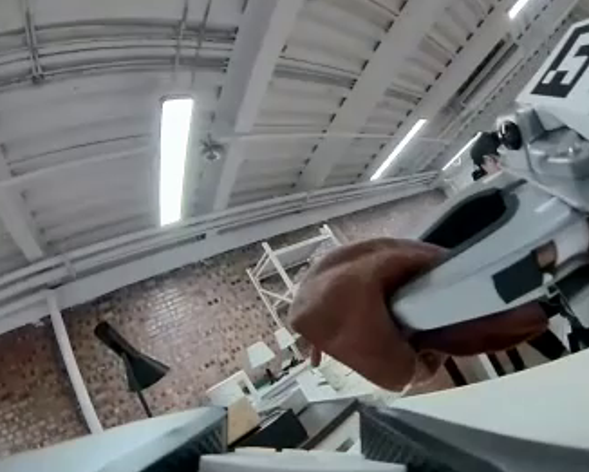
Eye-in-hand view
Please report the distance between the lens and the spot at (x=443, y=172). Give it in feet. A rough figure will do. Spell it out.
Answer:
Eighteen feet.
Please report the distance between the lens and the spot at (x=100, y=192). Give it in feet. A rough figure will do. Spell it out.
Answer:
Seven feet.
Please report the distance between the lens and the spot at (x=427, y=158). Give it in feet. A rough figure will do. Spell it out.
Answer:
Eighteen feet.
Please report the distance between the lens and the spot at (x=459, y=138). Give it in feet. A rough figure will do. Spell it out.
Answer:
Seventeen feet.
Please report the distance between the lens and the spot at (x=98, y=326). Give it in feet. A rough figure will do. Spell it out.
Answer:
Two feet.
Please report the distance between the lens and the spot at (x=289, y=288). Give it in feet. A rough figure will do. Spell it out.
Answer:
Nine feet.
